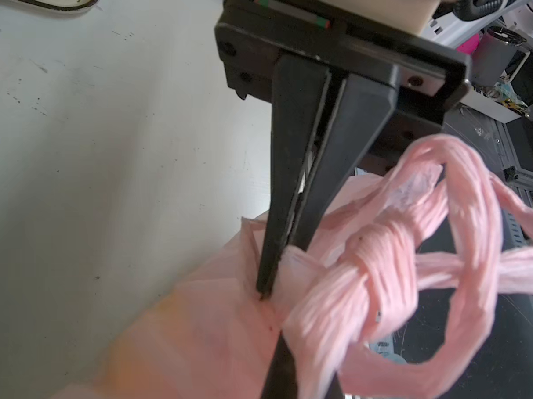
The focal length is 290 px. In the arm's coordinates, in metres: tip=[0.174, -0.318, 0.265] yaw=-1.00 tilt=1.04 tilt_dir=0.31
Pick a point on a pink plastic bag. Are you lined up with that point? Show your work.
Pink plastic bag: pixel (360, 276)
Where the gripper would land if lowered vertically: (299, 344)
Error right in the image: about 0.007 m
Error up in the image: about 0.016 m
Image right, in the arm's axes = (cos(yaw), sin(yaw)) = (cos(-1.00), sin(-1.00)) = (0.540, -0.841)
Image up, in the arm's axes = (-sin(yaw), cos(yaw)) = (0.841, 0.540)
Move = error right * image right + error up * image up = 0.007 * (0.540, -0.841) + 0.016 * (0.841, 0.540) = (0.017, 0.003) m
Target = tip + move = (0.174, -0.318) + (0.017, 0.003) = (0.191, -0.315) m
Length of the move = sqrt(0.017^2 + 0.003^2) = 0.017 m
Lined up (within 0.02 m)? 0.017 < 0.02, so yes
